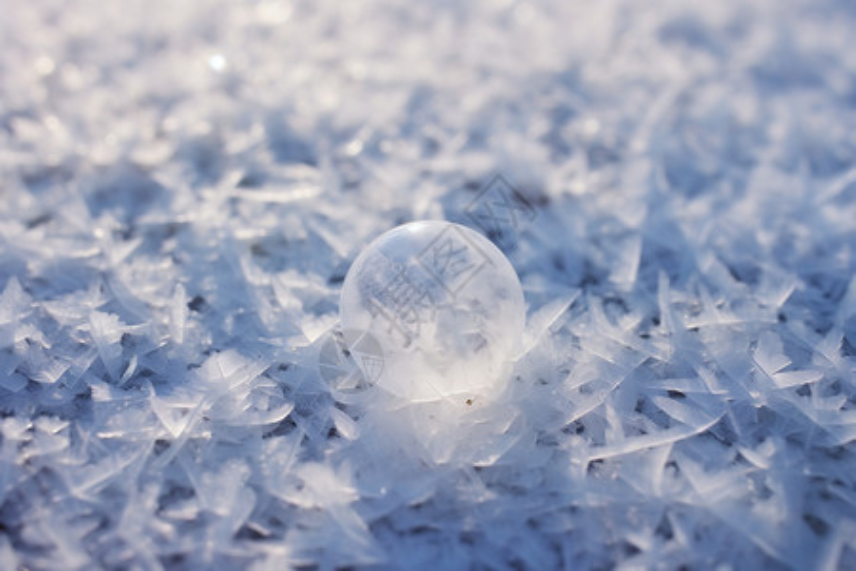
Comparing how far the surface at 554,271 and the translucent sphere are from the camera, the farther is the surface at 554,271.
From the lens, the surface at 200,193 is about 26.8 cm away.
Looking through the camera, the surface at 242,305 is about 23.4 cm away.
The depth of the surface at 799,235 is 25.9 cm.
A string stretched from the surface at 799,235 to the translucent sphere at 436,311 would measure 11.2 cm.
